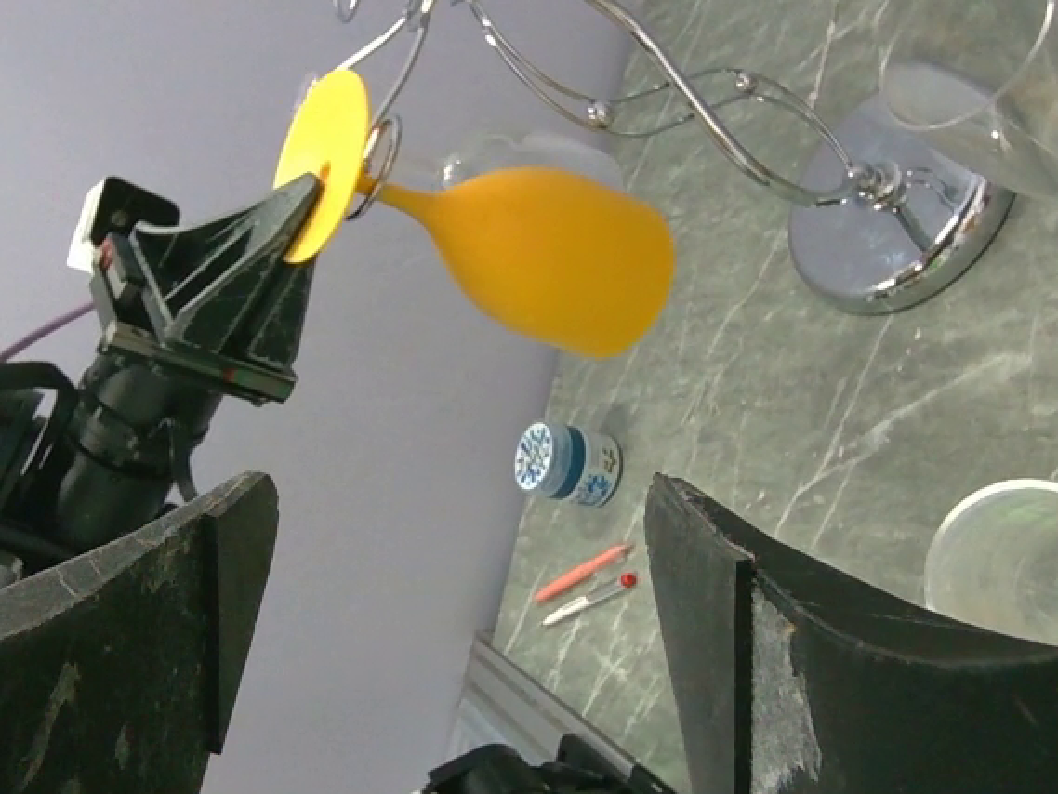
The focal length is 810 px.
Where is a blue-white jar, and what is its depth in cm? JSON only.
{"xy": [566, 458], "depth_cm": 66.6}
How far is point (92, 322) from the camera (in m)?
0.663
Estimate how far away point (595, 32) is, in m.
0.849
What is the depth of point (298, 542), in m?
0.750
